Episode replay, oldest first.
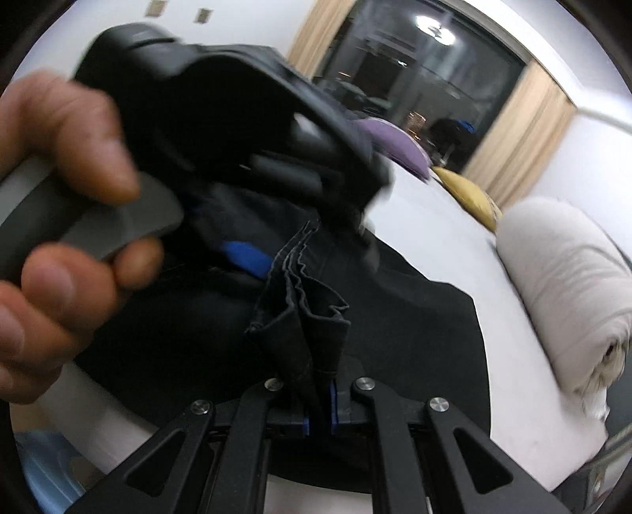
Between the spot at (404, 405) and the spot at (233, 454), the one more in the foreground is the spot at (233, 454).
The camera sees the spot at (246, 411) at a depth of 6.6 cm.
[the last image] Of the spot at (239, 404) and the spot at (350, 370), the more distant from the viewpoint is the spot at (350, 370).
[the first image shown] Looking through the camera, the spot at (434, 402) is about 6.8 cm away.
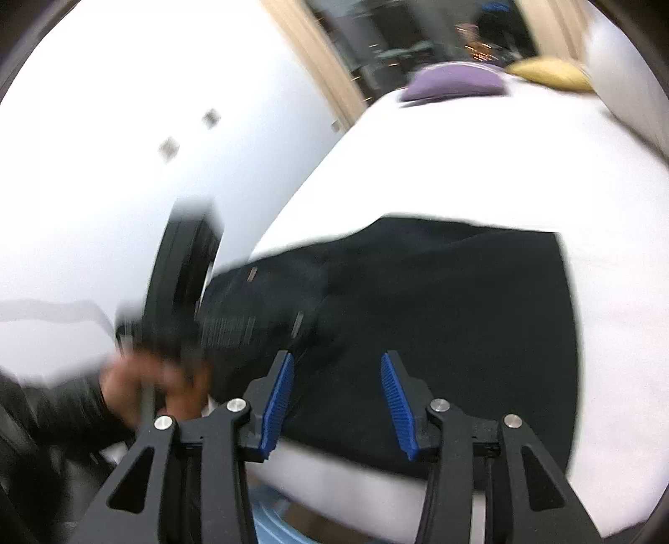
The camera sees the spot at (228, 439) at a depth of 6.3 cm.
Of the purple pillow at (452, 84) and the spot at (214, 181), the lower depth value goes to the purple pillow at (452, 84).
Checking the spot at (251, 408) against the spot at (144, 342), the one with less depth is the spot at (251, 408).
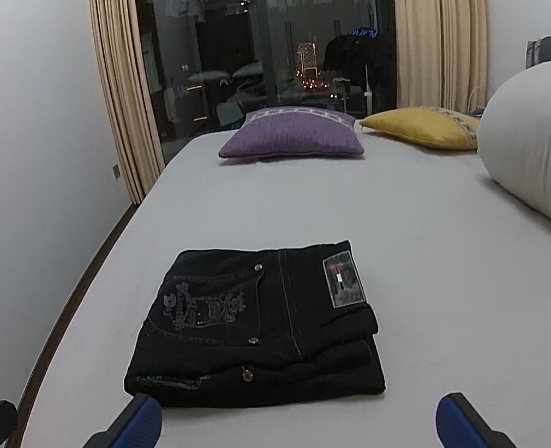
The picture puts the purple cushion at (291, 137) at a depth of 98.4 cm.
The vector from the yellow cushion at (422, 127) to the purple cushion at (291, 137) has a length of 45.0 cm.
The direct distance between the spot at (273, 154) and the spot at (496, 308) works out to 75.6 cm.
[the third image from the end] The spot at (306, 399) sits 7.8 cm from the camera.
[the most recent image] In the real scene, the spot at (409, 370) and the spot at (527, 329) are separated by 20.3 cm, point to point.
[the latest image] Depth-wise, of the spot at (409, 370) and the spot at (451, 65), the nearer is the spot at (409, 370).
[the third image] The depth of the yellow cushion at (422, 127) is 103.4 cm.
